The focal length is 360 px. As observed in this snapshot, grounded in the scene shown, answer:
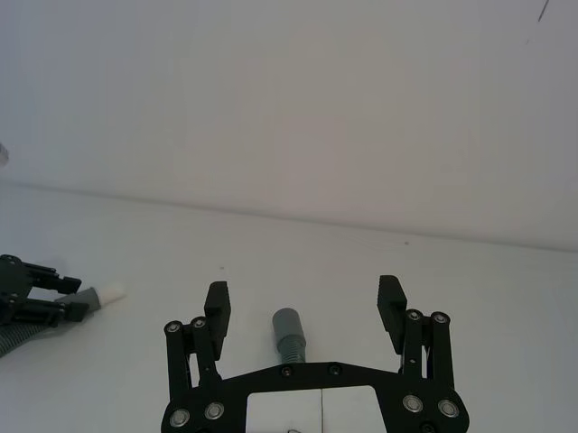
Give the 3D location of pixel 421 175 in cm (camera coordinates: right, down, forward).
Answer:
(20.8, -6.6, 56.4)

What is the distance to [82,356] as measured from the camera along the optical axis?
0.361m

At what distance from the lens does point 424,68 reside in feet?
1.600

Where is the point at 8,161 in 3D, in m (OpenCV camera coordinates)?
(-0.542, -0.107, 0.675)

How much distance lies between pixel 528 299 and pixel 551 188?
192 mm

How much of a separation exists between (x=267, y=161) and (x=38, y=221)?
0.390 metres

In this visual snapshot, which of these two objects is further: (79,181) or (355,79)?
(79,181)

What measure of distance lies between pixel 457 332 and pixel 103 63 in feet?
2.081

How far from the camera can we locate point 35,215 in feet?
1.947

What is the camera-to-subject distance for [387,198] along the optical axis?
0.593 metres

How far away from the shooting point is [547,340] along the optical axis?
41.3 centimetres

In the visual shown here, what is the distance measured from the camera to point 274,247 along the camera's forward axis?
539 millimetres

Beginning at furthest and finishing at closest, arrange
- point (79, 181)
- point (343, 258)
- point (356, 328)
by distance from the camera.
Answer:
point (79, 181)
point (343, 258)
point (356, 328)

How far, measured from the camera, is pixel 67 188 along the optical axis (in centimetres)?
68.5

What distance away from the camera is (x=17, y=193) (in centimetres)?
65.5

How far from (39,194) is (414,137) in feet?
2.204

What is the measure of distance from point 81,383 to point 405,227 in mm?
505

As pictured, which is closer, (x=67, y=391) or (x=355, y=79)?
(x=67, y=391)

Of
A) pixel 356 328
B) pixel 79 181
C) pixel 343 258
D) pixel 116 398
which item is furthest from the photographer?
pixel 79 181

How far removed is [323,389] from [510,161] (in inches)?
21.68

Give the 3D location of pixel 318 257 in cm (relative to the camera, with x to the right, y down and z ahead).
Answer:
(4.1, 6.1, 52.4)

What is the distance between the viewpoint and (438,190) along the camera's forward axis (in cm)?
57.3
